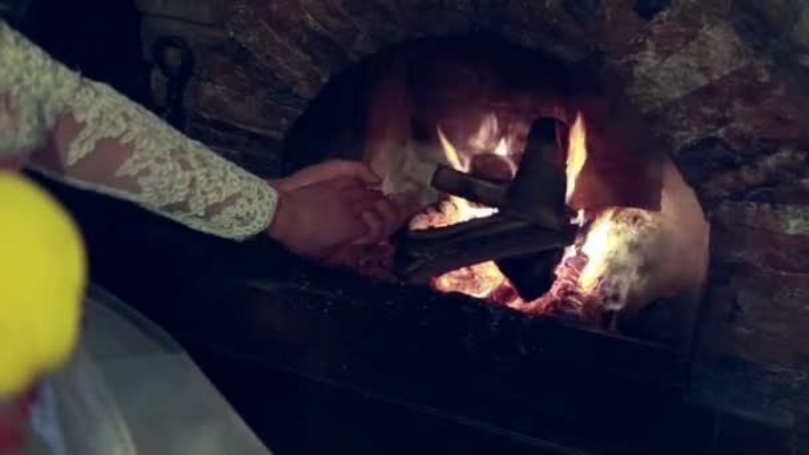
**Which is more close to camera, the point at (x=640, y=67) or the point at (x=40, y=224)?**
the point at (x=40, y=224)

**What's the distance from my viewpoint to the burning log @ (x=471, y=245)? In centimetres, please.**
218 centimetres

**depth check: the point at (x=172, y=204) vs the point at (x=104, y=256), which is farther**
the point at (x=104, y=256)

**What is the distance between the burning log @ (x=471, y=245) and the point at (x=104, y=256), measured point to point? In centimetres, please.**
52 centimetres

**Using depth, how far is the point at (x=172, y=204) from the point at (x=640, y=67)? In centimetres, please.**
66 centimetres

